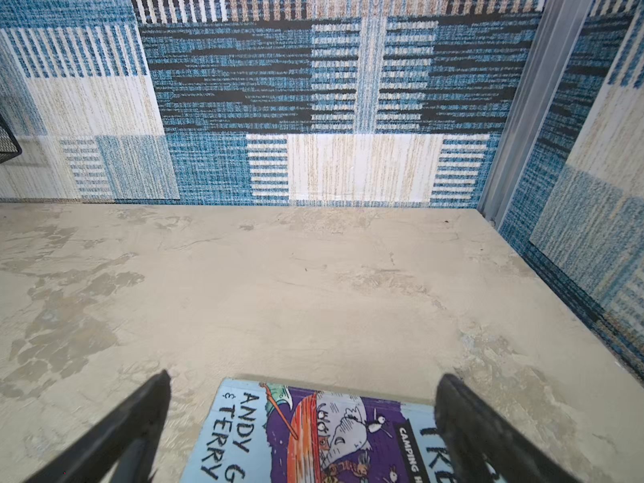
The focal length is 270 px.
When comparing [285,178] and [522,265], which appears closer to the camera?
[522,265]

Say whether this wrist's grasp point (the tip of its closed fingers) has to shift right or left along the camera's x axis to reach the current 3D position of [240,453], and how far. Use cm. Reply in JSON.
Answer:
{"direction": "left", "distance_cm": 4.1}

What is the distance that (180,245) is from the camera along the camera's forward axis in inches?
14.45

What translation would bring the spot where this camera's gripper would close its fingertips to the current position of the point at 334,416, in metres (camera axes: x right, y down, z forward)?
(0.015, 0.059, 0.088)

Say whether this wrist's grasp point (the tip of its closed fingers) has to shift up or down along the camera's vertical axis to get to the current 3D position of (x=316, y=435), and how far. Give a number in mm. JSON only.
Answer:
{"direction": "down", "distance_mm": 65}

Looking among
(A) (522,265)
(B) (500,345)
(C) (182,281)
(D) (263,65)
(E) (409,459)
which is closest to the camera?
(E) (409,459)

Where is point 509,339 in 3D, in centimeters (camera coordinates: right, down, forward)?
(17.2, 8.5, 26.6)

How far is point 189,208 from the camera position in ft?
1.489

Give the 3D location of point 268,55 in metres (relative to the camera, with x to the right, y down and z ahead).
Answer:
(-0.080, -0.258, 0.395)

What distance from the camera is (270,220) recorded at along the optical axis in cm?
43.0

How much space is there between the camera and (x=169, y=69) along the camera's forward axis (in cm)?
40.2

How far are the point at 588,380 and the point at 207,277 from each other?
1.207ft

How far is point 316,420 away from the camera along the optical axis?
18.0cm

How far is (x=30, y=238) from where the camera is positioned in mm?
371

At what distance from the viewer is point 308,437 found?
171mm

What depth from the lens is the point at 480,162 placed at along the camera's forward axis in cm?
47.1

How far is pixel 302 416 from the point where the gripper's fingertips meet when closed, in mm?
105

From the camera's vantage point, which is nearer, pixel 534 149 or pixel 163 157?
pixel 534 149

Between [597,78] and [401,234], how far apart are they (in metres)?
0.267

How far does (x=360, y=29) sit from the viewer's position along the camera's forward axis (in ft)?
1.251

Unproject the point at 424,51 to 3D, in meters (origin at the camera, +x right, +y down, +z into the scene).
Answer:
(0.144, -0.253, 0.395)

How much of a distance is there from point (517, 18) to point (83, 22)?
0.606 meters

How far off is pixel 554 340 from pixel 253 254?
0.325m

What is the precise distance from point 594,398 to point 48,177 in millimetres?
804

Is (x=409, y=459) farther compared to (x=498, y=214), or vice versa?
(x=498, y=214)

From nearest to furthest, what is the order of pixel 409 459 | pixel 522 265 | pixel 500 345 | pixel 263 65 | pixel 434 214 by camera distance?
pixel 409 459, pixel 500 345, pixel 522 265, pixel 263 65, pixel 434 214

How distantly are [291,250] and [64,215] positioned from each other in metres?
0.400
